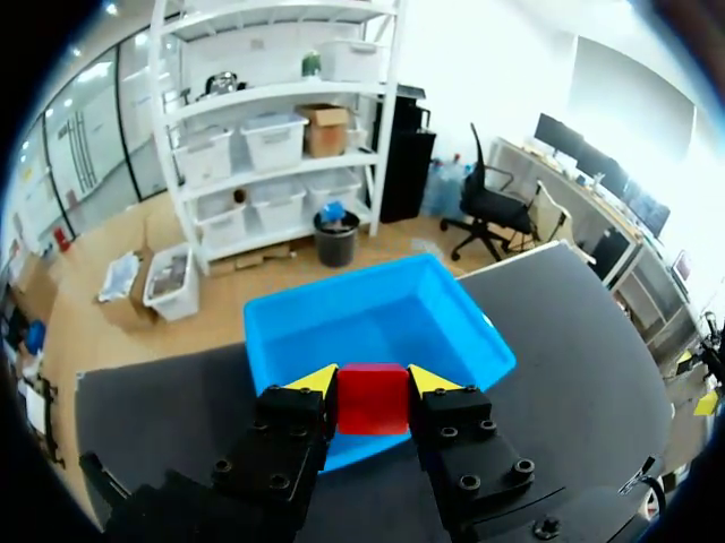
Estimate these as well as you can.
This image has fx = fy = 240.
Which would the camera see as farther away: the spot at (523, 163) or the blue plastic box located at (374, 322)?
The spot at (523, 163).
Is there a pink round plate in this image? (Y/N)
N.
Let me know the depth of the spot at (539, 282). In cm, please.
39.2 cm.
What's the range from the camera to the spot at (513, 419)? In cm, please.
21.6 cm.
